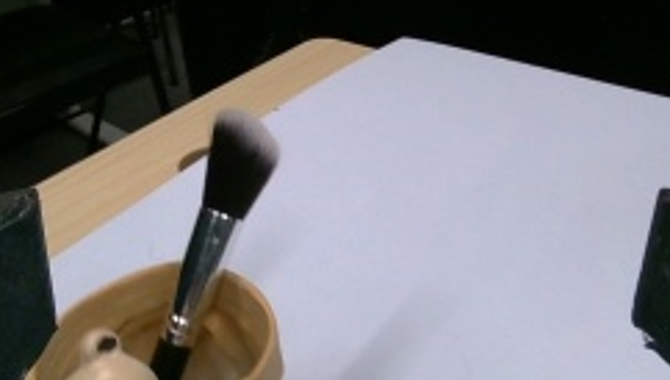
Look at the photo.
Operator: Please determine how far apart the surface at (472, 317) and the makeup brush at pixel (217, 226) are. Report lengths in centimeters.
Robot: 15.2 centimeters
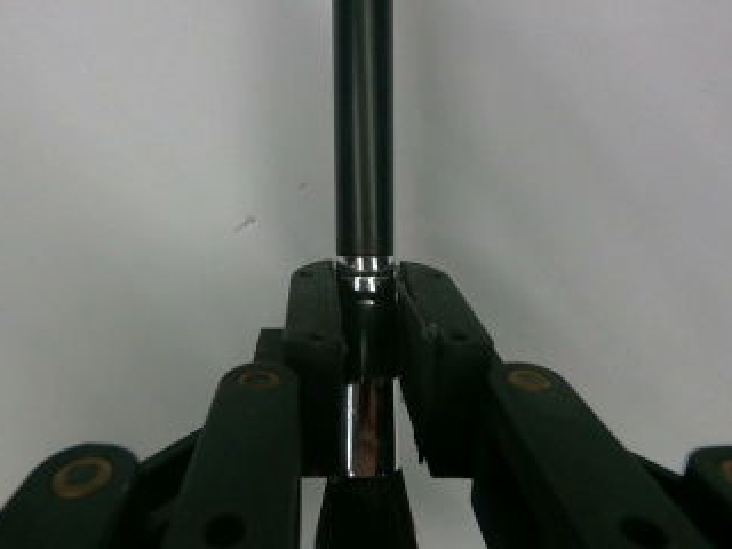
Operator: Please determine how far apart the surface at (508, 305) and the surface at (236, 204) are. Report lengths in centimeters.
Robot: 8.1 centimeters
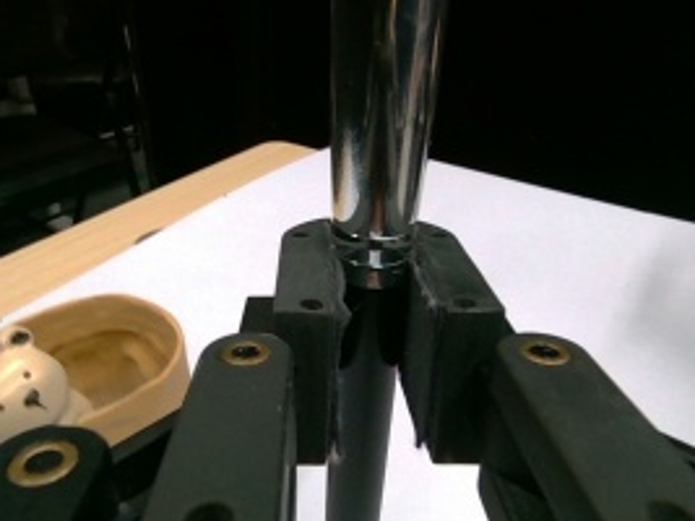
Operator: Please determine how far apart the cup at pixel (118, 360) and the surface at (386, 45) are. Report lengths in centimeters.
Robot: 20.1 centimeters
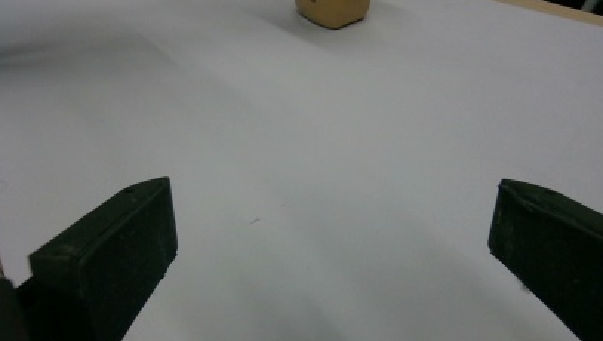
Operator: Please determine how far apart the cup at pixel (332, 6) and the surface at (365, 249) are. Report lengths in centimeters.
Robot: 25.1 centimeters
